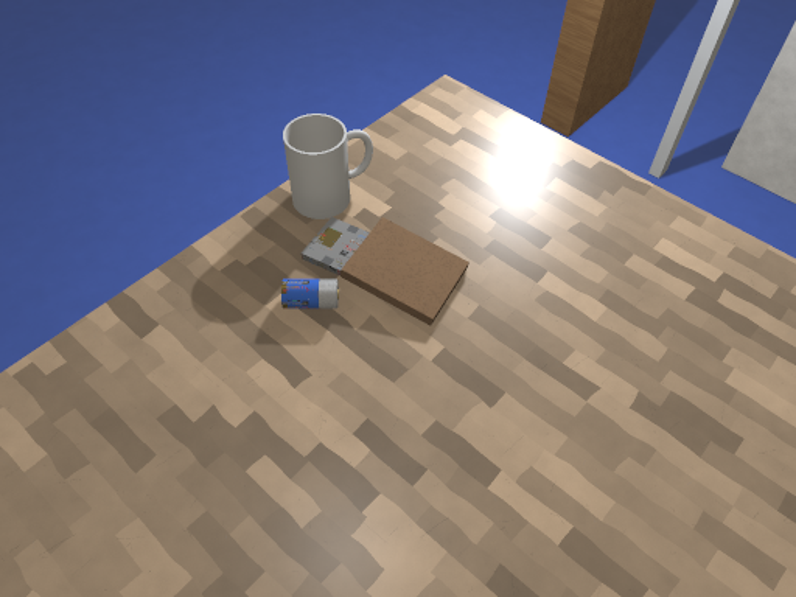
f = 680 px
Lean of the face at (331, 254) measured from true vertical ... 90 degrees
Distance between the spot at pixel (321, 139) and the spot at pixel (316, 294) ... 21.8 centimeters
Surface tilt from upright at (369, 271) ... 82 degrees
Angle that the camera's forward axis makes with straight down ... 38 degrees
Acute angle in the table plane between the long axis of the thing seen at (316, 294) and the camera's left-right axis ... 0 degrees
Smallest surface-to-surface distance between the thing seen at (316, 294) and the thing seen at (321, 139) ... 11.6 centimeters
